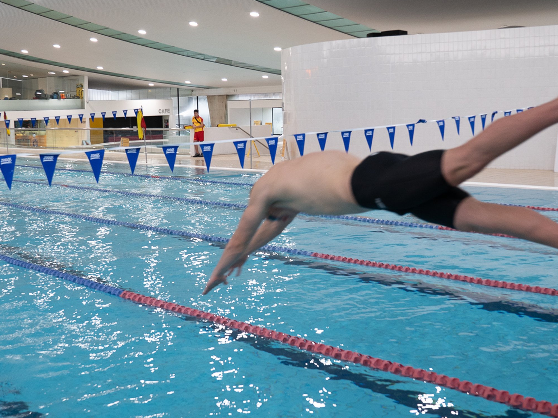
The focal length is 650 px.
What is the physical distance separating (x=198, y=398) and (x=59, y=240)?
4.53 meters

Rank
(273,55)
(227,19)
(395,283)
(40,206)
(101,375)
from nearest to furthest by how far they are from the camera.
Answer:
(101,375) → (395,283) → (40,206) → (227,19) → (273,55)

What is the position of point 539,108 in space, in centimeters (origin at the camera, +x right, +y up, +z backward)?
(73, 28, -183)

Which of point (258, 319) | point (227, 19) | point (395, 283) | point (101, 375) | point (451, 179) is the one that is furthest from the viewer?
point (227, 19)

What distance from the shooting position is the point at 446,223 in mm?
2236

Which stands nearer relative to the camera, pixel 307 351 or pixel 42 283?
pixel 307 351

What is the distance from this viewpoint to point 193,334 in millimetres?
4385

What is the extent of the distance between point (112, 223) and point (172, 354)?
464 centimetres

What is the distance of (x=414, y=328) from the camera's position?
4.42 m

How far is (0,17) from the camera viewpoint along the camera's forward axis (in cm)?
2307

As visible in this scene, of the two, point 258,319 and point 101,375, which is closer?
point 101,375

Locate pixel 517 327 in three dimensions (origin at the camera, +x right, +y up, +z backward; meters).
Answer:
(1.58, -0.78, -4.38)

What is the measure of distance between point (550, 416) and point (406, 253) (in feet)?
11.0

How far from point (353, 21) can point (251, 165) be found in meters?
8.95

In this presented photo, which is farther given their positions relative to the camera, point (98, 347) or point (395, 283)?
point (395, 283)

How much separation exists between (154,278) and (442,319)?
2521mm

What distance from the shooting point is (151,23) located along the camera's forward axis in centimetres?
2200

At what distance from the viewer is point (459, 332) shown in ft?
14.2

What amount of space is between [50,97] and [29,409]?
105ft

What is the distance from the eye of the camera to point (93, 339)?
14.2 ft

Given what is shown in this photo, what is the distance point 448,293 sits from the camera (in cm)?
517

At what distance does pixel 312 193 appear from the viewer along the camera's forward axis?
252 centimetres

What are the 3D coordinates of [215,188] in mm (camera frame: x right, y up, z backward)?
(-1116, 362, -11392)
